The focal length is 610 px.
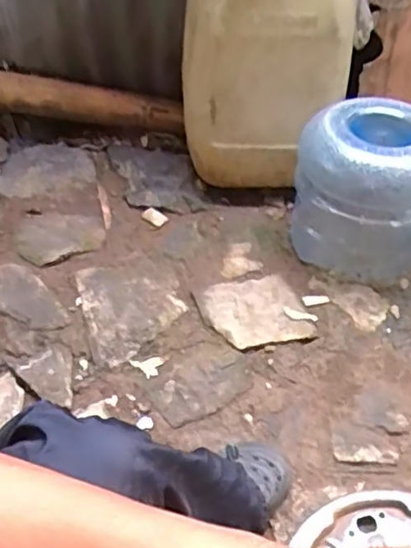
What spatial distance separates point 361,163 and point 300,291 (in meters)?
0.251

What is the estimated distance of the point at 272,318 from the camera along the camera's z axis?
1.015m

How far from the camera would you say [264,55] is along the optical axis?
41.10 inches

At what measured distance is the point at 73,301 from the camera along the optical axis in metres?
1.020

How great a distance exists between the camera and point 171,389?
0.931m

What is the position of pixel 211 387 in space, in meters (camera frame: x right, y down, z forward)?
(0.010, 0.176, 0.929)

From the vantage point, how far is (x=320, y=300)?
1049 millimetres

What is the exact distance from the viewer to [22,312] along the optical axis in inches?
39.34

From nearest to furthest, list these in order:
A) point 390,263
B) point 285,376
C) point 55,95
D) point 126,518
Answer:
point 126,518, point 285,376, point 390,263, point 55,95

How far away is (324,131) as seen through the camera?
0.974 meters

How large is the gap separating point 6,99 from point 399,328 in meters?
0.835

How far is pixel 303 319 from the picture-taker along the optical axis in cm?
102.5

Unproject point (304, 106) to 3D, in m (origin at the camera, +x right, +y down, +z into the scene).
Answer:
(0.179, -0.297, 1.107)

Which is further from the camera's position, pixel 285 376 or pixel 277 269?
pixel 277 269

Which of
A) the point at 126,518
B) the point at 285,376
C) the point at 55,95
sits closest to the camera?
the point at 126,518

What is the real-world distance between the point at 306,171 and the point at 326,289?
0.681 ft

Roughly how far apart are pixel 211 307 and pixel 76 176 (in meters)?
0.397

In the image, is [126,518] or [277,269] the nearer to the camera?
[126,518]

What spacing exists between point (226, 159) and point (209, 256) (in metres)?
0.197

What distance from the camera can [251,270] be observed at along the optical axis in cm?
110.4

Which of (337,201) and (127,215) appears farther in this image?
(127,215)

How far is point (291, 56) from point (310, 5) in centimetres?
8.4

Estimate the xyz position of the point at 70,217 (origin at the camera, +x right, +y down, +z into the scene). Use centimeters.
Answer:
(-24.8, -10.3, 114.5)
